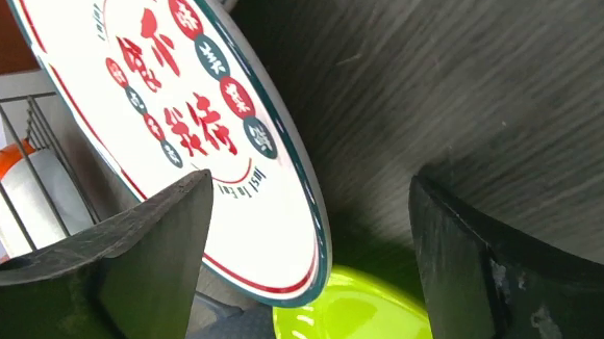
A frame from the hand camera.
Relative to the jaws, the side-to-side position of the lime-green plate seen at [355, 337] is 2.0 centimeters right.
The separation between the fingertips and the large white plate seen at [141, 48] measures 9.6 centimeters.
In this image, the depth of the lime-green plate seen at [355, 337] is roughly 19.4 centimeters.
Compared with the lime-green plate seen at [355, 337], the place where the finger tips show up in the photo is higher.
